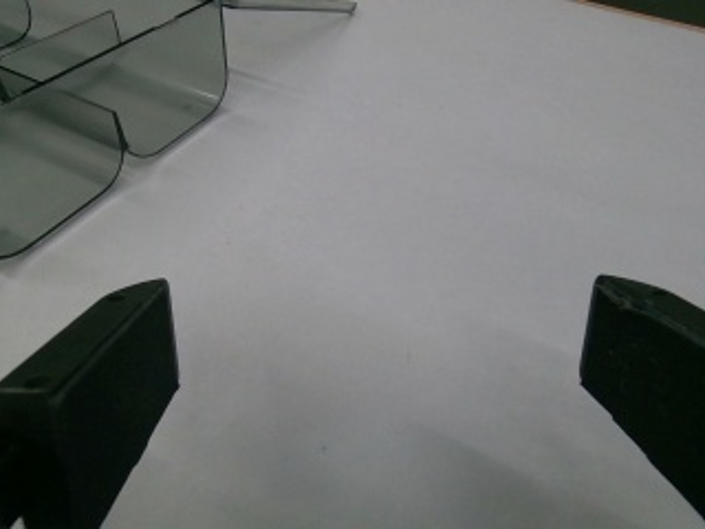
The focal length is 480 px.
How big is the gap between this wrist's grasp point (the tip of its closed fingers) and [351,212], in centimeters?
6.6

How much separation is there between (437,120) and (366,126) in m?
0.03

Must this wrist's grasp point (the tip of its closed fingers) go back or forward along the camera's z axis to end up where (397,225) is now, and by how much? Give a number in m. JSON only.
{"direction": "forward", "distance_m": 0.059}

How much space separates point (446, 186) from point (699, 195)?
0.11m

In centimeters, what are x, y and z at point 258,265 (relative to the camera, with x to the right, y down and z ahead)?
(-3.0, 0.0, 15.4)

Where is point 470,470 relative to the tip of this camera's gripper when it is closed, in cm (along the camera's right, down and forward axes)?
(2.3, 4.4, 0.5)

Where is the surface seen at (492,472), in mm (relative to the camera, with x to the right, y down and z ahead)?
(34, 51, 118)

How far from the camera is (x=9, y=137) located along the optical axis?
126mm

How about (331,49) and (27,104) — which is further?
(331,49)

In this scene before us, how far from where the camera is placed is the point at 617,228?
18.2cm

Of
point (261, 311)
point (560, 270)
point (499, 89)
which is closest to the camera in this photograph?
point (261, 311)

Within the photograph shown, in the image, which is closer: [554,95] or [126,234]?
[126,234]

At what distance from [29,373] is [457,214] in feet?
0.48

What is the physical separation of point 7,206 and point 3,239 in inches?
0.43

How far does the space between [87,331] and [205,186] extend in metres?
0.12

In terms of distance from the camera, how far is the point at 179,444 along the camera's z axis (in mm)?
115

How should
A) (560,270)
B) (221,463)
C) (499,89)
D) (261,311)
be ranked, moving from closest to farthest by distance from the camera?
(221,463) < (261,311) < (560,270) < (499,89)

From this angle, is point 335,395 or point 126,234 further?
point 126,234

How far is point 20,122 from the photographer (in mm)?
127

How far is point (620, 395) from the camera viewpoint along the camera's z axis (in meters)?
0.08

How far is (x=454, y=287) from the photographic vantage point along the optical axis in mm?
155

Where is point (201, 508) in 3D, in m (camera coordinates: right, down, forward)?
(-0.034, 0.055, 0.106)

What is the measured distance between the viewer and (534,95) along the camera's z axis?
242mm

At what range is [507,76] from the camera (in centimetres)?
25.3

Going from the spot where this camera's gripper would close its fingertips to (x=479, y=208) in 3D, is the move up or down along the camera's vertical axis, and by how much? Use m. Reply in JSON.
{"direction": "up", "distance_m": 0.028}

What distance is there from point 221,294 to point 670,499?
130 mm

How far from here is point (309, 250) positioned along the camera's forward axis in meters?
0.16
